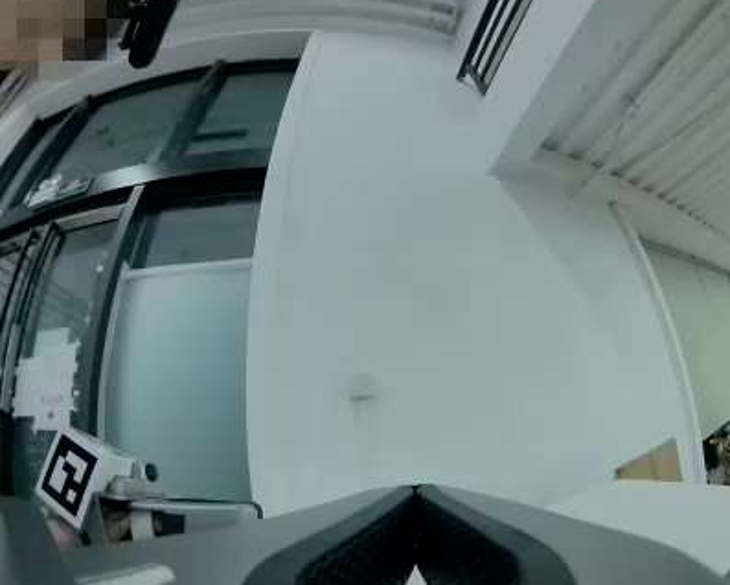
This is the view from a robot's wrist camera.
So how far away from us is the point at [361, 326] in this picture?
Roughly 98.8 centimetres
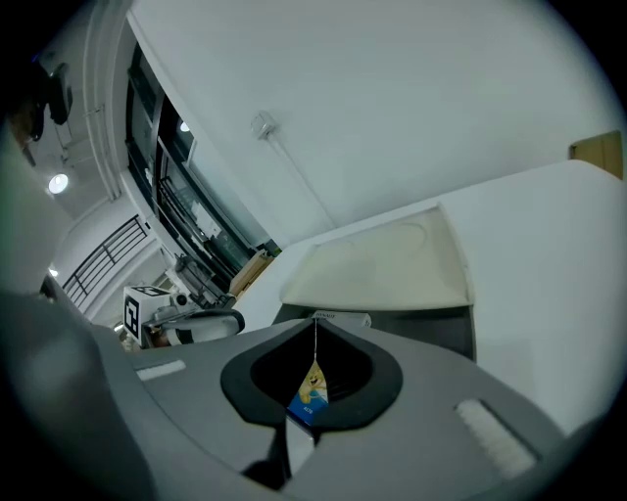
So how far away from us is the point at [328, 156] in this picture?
Roughly 46.6 centimetres
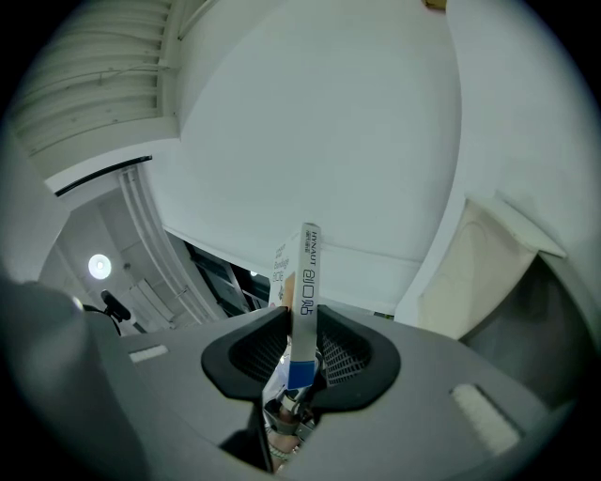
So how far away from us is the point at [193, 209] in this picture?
Roughly 113.5 centimetres
